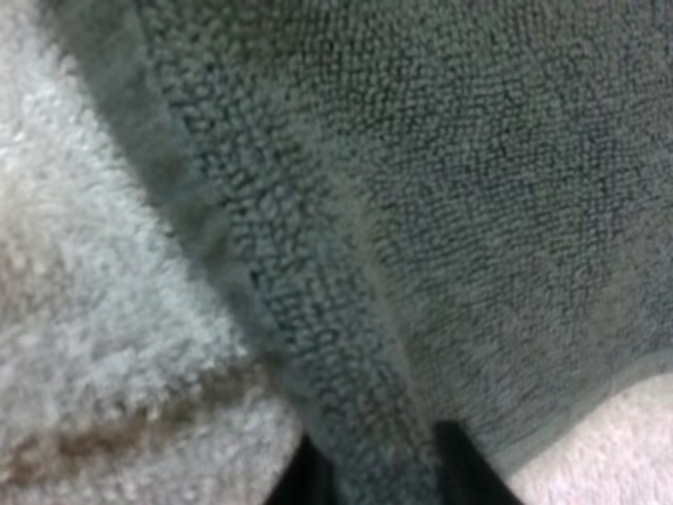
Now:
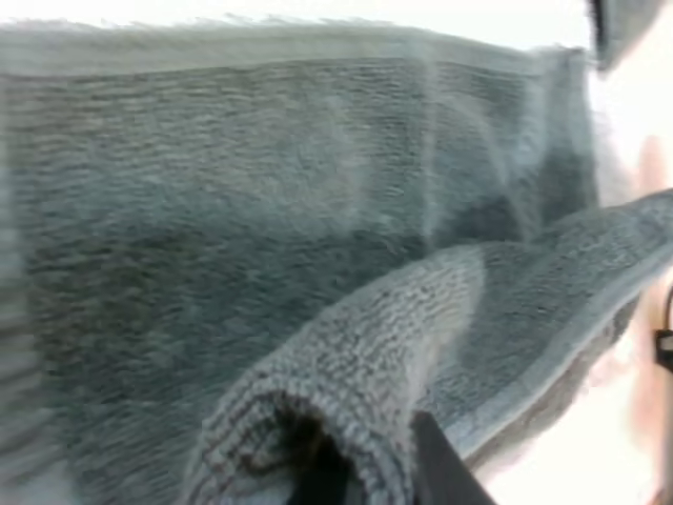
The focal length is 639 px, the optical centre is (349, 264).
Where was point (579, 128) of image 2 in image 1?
out of view
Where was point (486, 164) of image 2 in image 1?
out of view
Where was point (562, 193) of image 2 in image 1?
out of view
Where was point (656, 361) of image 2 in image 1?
out of view
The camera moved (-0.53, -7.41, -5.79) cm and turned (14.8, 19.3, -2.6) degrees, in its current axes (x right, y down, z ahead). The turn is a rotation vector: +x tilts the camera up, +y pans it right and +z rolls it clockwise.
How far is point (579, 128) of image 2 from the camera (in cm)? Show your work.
Match in image 1: out of view, so can't triangulate
Estimated depth ~ 24.5 cm
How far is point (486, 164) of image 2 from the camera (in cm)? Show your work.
Match in image 1: out of view, so can't triangulate
Estimated depth ~ 18.4 cm
